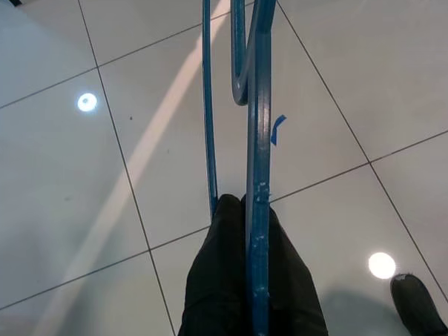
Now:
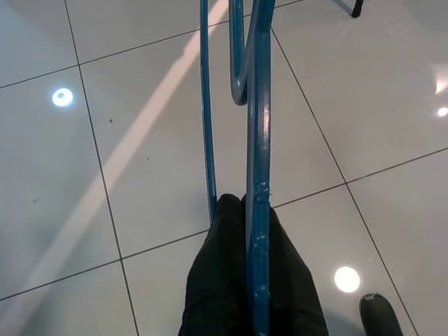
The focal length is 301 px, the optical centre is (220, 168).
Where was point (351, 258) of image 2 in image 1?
[380, 237]
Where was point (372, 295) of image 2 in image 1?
[403, 275]
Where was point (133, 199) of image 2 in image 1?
[157, 192]
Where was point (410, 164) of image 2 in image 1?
[438, 138]
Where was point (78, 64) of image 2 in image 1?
[96, 67]
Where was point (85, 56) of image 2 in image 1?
[102, 58]
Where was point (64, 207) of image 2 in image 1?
[94, 203]
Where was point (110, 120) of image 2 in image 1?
[130, 118]
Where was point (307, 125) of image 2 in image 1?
[325, 107]
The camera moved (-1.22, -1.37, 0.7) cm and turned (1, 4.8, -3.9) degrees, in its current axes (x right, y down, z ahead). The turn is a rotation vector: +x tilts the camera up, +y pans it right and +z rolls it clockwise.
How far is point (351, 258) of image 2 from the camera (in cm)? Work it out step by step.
Same point in image 1: (380, 237)
Lens distortion: small
With the camera's turn undone = (380, 237) rotated by (-1, -4.8, 3.9) degrees = (345, 249)
Disparity in y = 249 − 258 = -9 px, too small to triangulate
Depth ≈ 62.8 cm
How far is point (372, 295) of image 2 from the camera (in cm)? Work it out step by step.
Same point in image 1: (403, 275)
Lens distortion: small
With the camera's turn undone = (403, 275) rotated by (-1, -4.8, 3.9) degrees = (364, 287)
Disparity in x = 364 − 372 = -8 px, too small to triangulate
Depth ≈ 60.3 cm
